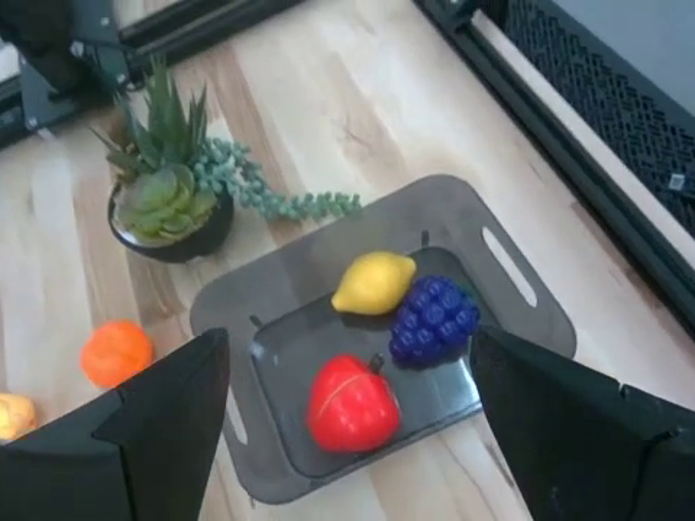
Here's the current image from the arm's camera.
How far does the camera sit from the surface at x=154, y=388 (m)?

About 0.072 m

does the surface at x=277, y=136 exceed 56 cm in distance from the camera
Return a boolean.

False

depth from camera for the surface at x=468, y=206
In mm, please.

About 308 mm

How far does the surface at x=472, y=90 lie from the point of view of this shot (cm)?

About 43.3 cm

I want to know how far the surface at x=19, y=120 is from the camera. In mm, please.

About 483 mm

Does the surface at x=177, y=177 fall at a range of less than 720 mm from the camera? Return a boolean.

True

